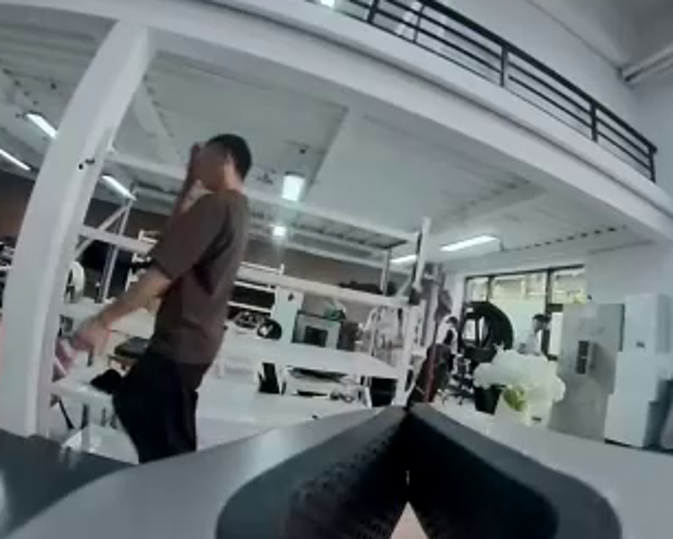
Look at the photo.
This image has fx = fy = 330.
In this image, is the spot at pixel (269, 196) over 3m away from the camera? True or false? False
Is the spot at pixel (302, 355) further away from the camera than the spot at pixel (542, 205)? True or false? False
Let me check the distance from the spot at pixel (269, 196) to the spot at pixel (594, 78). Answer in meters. 4.17m
